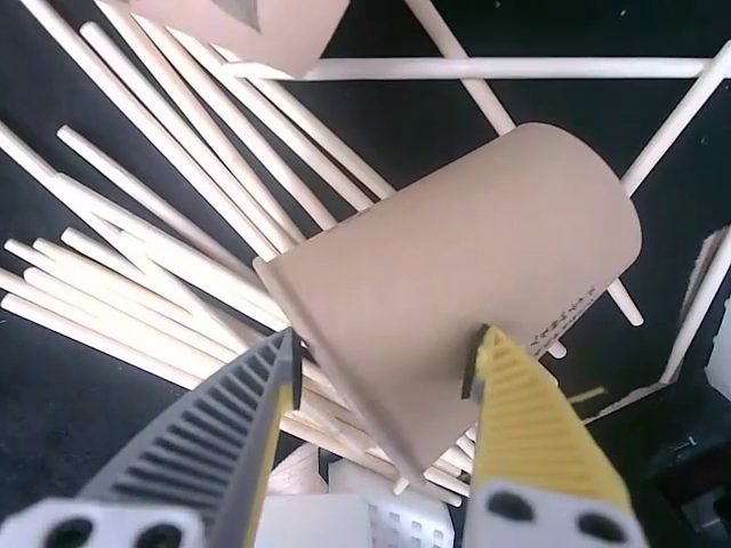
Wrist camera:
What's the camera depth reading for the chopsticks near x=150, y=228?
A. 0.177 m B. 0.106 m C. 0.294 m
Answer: A
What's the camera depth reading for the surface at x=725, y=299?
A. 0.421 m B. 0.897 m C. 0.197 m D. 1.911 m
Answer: C
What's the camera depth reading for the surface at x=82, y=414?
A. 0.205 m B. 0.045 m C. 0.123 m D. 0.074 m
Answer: A
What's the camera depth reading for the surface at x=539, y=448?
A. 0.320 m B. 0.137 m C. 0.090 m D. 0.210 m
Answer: C
